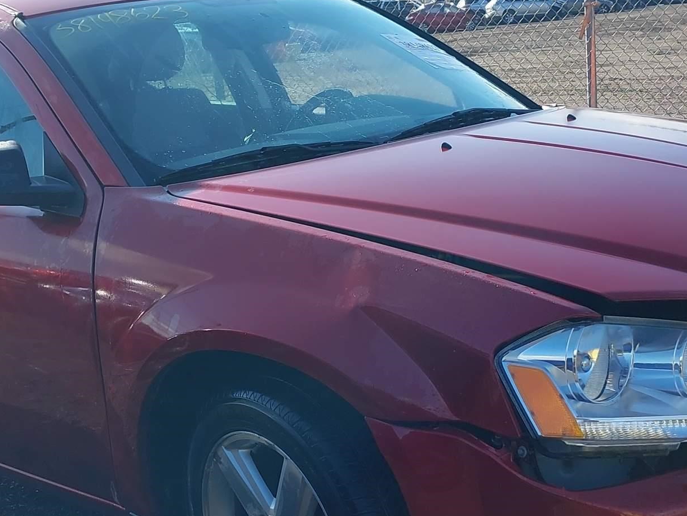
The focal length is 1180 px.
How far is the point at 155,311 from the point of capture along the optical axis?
2824 millimetres

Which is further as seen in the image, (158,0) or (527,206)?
(158,0)

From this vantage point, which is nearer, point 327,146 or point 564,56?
point 327,146

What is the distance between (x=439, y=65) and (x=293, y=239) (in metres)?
1.63

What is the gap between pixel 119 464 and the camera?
3074 millimetres

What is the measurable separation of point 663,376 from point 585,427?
0.19 meters

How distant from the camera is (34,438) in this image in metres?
3.33

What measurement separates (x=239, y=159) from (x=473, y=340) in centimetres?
114

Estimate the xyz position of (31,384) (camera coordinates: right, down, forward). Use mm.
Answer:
(-858, 348, 3247)

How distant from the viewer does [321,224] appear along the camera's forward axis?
2633 millimetres

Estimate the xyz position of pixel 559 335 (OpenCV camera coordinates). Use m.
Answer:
(0.41, 0.15, 2.24)

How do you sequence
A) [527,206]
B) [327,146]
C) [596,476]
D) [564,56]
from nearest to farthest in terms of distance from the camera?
[596,476] < [527,206] < [327,146] < [564,56]

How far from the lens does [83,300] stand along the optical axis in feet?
9.90

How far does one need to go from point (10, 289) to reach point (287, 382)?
3.26ft

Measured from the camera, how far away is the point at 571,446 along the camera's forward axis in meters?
2.20

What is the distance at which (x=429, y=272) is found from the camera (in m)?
2.39

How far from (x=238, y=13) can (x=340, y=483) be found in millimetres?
1888

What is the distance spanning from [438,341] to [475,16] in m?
9.05

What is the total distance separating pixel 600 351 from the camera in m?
2.24

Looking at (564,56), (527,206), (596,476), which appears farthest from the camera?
(564,56)

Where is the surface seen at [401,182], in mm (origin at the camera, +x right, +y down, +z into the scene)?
(138, -177, 2831)

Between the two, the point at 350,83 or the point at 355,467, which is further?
the point at 350,83

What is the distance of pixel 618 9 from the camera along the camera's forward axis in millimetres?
11849
